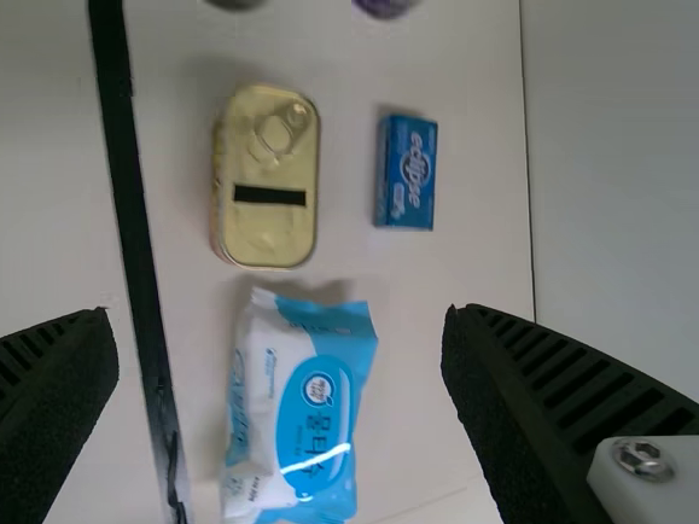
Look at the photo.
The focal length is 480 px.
<question>Guess how far the black strip at x=246, y=193 is from the lens. [cm] Return JSON.</question>
<answer>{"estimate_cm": 27.0}</answer>
<question>Guess how far the yellow tin is from the lens. [cm] Return JSON.</question>
<answer>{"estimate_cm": 26.8}</answer>
<question>Guess how far the small blue box is from the lens. [cm] Return JSON.</question>
<answer>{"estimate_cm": 31.6}</answer>
<question>Guess how far the wet wipes pack at x=303, y=356 is from the lens. [cm] Return JSON.</question>
<answer>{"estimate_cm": 28.1}</answer>
<question>What length does the yellow tin have in cm? Return JSON.</question>
<answer>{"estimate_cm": 10.3}</answer>
